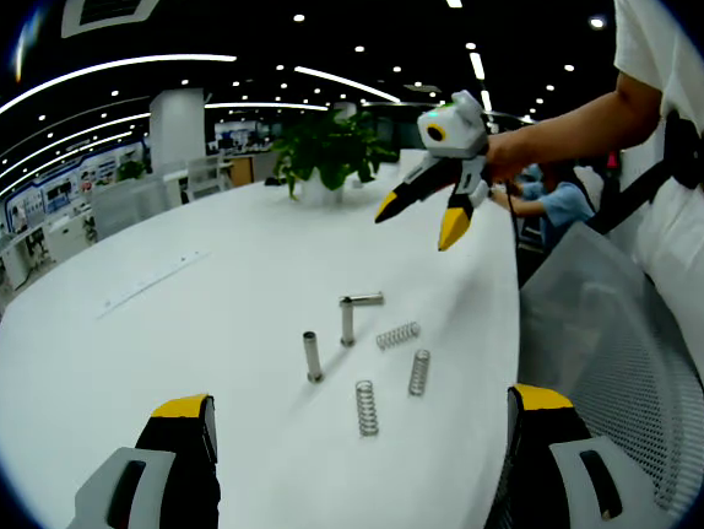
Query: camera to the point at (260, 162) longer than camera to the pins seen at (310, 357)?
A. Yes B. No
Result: A
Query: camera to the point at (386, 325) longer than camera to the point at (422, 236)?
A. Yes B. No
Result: B
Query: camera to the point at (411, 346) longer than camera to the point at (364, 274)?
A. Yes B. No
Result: B
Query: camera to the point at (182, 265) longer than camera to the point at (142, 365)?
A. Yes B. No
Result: A
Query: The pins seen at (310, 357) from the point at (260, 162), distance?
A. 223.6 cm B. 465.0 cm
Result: B
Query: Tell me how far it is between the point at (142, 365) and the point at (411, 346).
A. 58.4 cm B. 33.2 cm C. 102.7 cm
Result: B
